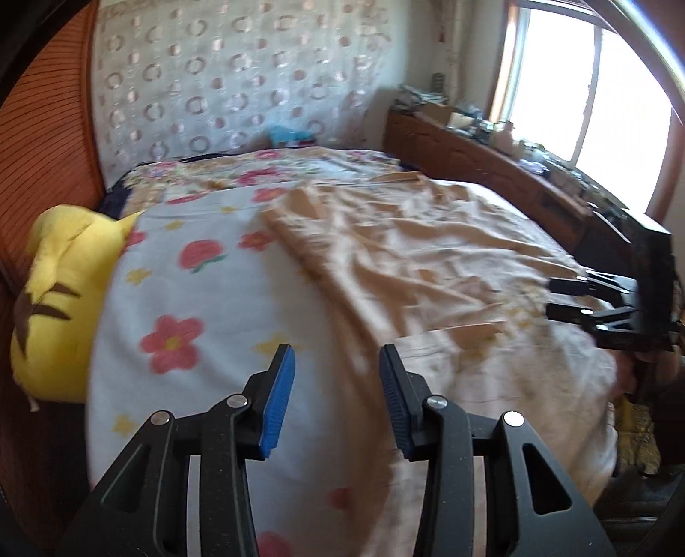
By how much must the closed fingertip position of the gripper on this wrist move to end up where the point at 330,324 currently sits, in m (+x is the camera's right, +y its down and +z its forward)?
(-0.004, -0.007, 0.065)

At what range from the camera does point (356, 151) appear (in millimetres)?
1405

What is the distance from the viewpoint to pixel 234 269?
227 millimetres

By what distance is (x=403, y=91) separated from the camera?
164.8 cm

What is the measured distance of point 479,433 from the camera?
0.201 ft

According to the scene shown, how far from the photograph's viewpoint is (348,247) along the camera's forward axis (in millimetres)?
240

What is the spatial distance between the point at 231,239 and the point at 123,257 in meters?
0.13

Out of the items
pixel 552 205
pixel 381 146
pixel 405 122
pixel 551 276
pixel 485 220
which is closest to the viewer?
pixel 551 276

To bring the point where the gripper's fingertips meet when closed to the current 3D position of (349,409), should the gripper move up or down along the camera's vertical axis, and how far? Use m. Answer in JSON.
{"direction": "down", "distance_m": 0.039}

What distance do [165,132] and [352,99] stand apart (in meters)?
1.45

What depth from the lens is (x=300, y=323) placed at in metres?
0.19

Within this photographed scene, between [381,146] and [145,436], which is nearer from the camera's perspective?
[145,436]

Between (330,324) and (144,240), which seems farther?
(144,240)

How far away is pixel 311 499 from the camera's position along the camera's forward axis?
0.354 feet

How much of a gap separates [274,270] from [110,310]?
0.16 meters

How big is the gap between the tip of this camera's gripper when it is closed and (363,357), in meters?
0.04

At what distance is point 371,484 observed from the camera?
0.361 feet

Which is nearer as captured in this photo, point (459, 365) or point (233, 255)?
point (459, 365)

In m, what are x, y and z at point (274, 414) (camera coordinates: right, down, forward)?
(-0.020, 0.042, 0.078)

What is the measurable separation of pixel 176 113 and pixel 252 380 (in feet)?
6.70

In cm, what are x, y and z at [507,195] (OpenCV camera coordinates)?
(95.4, -51.1, 117.8)

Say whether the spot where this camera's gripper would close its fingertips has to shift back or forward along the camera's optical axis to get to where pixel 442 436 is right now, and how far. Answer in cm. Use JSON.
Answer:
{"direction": "back", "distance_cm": 7.1}

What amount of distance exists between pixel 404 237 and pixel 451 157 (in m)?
1.58

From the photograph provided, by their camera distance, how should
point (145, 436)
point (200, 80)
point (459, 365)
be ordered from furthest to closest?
point (200, 80), point (459, 365), point (145, 436)

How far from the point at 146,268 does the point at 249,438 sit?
23.1cm

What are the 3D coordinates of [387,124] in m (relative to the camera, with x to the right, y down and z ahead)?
(0.451, -1.422, 1.952)

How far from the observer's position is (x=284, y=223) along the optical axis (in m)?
0.26
